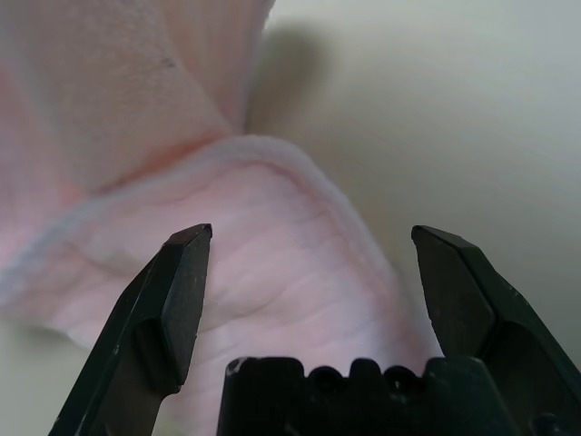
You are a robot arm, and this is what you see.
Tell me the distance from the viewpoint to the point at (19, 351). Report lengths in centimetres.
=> 21.9 cm
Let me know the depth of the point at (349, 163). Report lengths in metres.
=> 0.168 m
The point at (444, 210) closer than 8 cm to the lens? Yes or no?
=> no
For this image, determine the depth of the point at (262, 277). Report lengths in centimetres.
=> 15.9 cm
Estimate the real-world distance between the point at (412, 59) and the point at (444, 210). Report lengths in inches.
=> 3.0 in
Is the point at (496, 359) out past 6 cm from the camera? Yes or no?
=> yes
